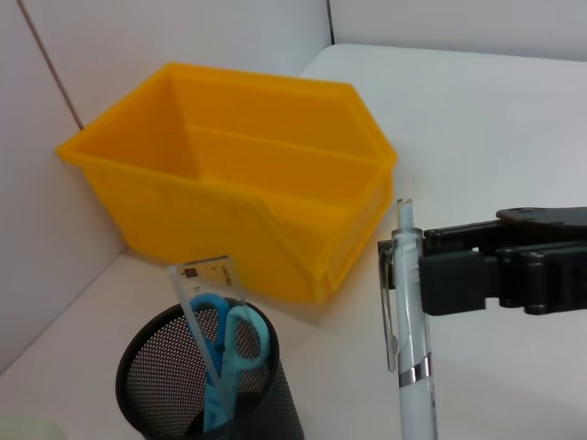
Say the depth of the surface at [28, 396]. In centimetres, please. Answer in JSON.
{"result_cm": 41.0}
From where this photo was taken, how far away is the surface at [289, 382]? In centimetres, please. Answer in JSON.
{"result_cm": 38.1}
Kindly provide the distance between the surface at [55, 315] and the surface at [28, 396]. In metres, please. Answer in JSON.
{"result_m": 0.070}
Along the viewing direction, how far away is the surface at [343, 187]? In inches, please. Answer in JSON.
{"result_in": 18.6}
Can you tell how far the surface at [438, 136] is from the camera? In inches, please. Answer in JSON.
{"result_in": 21.7}
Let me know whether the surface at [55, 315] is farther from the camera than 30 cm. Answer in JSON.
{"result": true}
